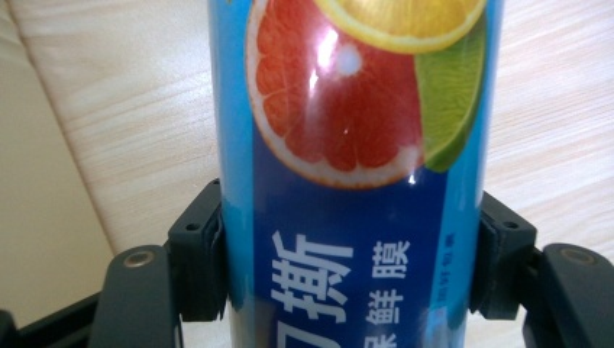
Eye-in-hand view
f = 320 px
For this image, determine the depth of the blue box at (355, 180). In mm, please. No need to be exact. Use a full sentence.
The distance between the lens and the blue box at (355, 180) is 55 millimeters.

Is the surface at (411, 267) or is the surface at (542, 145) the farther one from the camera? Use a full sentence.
Of the surface at (411, 267) and the surface at (542, 145), the more remote from the camera is the surface at (542, 145).

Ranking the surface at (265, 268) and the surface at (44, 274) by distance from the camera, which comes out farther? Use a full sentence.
Comparing the surface at (265, 268) with the surface at (44, 274), the object at greater depth is the surface at (44, 274).

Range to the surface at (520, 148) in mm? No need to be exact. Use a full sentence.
From the viewpoint of this photo, the surface at (520, 148) is 180 millimeters away.

